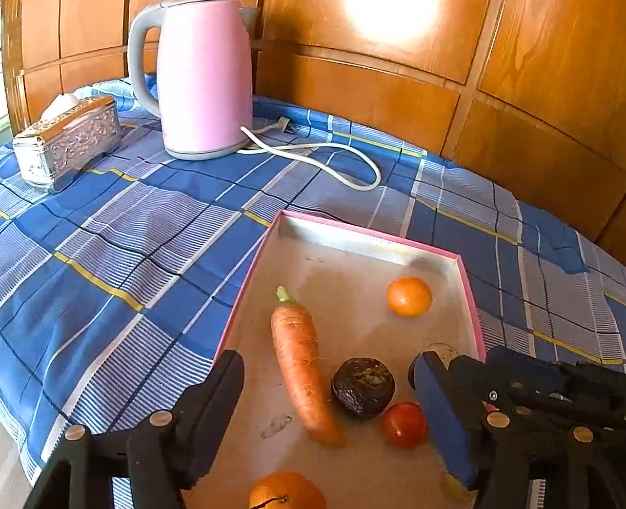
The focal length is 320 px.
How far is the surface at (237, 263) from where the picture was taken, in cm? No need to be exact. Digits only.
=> 28
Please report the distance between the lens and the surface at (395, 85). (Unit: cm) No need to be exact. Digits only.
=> 46
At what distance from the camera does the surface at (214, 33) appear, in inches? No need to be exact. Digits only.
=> 12
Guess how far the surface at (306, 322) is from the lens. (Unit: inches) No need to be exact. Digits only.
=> 8
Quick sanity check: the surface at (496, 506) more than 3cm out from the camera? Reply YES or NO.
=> YES.
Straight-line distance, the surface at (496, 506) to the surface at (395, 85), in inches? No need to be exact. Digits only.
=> 21
